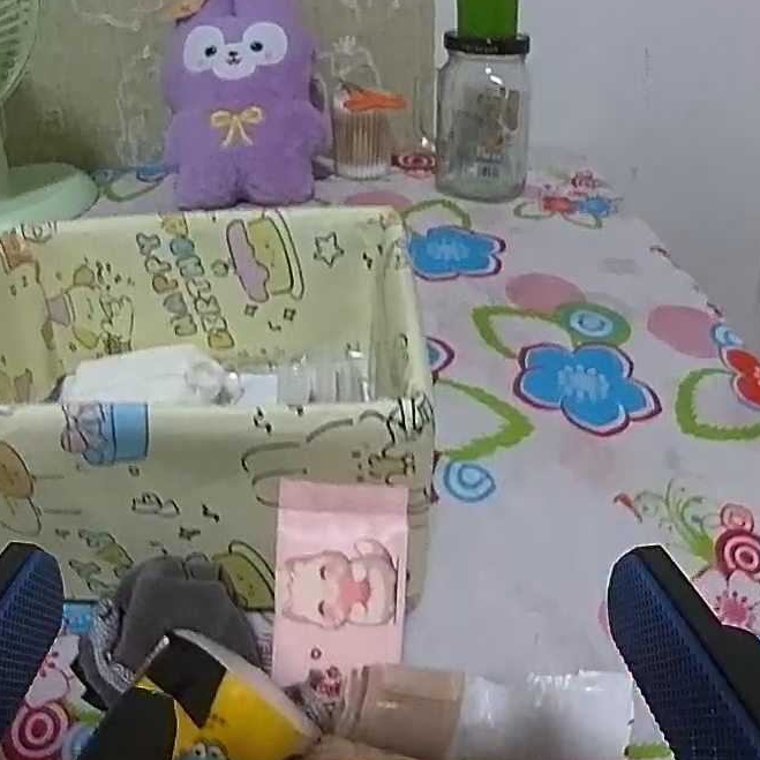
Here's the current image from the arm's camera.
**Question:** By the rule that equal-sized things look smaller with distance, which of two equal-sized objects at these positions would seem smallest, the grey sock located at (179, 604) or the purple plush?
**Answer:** the purple plush

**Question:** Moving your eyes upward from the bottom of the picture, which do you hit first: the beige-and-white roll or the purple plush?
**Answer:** the beige-and-white roll

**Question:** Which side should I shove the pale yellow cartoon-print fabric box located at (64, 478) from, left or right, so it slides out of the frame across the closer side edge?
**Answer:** right

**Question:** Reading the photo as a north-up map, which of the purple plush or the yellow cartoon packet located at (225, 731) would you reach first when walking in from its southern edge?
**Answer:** the yellow cartoon packet

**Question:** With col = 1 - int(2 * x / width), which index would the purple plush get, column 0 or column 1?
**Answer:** column 1

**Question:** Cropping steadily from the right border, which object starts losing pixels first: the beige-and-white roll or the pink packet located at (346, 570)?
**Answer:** the beige-and-white roll

